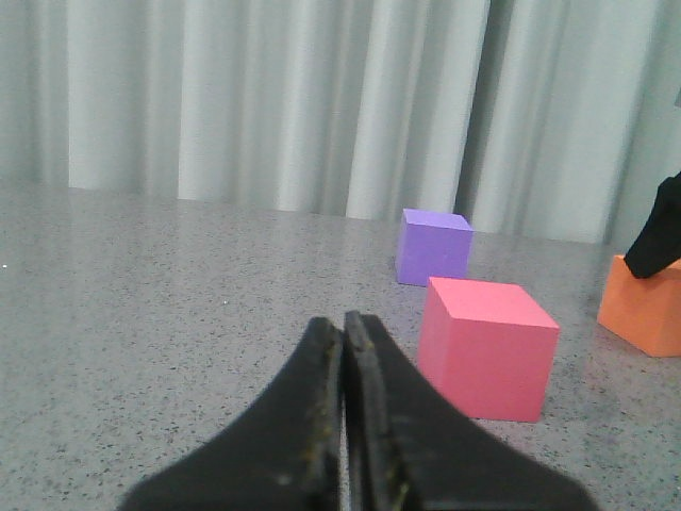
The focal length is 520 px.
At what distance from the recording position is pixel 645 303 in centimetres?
40.9

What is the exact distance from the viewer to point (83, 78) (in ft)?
2.206

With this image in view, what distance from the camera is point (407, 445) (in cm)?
6.5

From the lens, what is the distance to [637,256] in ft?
1.325

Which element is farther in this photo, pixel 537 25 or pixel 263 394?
pixel 537 25

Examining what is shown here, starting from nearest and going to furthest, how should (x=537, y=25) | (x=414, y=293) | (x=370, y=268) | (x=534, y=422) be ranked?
1. (x=534, y=422)
2. (x=414, y=293)
3. (x=370, y=268)
4. (x=537, y=25)

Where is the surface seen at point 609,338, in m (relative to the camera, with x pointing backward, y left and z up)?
(-0.426, -0.217, -0.086)

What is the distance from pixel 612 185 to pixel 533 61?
200mm

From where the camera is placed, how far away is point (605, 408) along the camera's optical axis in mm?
325

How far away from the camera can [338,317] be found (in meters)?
0.405

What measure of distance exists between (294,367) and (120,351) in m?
0.269

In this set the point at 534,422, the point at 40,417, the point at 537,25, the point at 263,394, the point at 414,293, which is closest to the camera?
the point at 263,394

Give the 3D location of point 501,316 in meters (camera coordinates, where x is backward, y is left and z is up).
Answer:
(-0.288, -0.088, -0.047)

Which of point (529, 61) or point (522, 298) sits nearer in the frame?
point (522, 298)

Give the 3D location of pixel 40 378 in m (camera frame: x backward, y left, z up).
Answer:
(-0.290, 0.166, -0.081)

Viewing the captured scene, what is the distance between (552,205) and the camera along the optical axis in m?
0.744

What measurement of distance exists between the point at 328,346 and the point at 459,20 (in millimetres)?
647

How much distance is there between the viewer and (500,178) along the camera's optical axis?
71.1cm

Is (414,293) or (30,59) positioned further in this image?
(30,59)

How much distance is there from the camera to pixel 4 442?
0.788 ft

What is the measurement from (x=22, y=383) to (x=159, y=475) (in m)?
0.279

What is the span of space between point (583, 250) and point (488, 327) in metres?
0.465

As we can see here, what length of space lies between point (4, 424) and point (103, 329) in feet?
0.333
